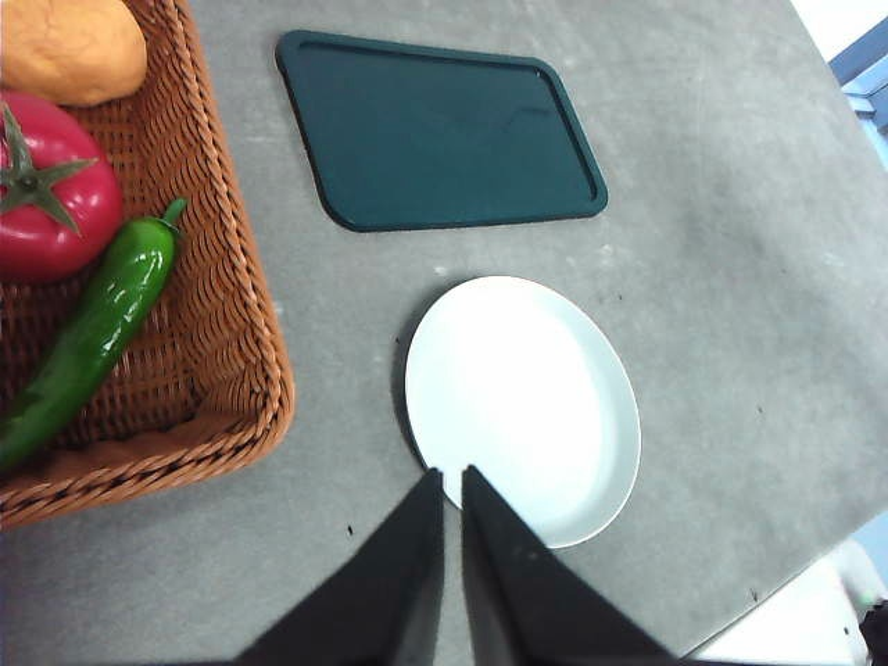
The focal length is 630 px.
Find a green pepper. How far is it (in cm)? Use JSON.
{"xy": [125, 287], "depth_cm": 30.6}
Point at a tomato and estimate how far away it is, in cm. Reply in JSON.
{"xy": [60, 190], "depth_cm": 27.5}
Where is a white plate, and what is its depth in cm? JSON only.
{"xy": [519, 389], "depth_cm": 44.5}
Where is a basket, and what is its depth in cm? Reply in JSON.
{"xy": [196, 403], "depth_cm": 33.3}
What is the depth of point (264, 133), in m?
0.428
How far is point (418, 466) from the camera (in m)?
0.390
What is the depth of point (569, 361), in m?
0.477
